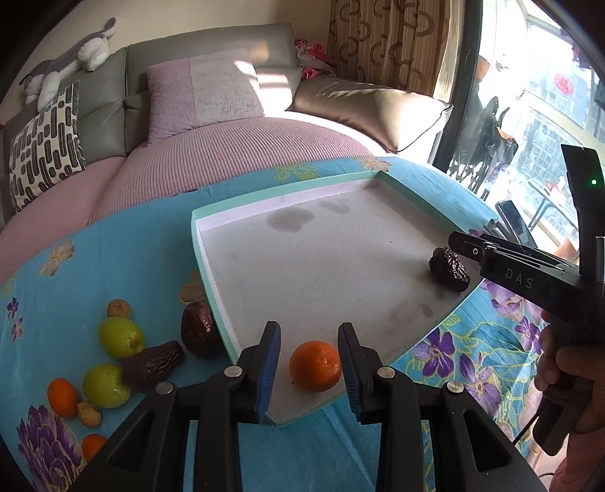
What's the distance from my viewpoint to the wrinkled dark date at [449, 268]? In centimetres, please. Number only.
20.9
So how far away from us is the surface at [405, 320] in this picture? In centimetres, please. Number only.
19.6
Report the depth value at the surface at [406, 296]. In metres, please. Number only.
0.214
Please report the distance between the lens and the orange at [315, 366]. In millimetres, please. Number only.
134
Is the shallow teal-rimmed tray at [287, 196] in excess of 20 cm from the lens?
yep
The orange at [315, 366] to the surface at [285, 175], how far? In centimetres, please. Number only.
31.0
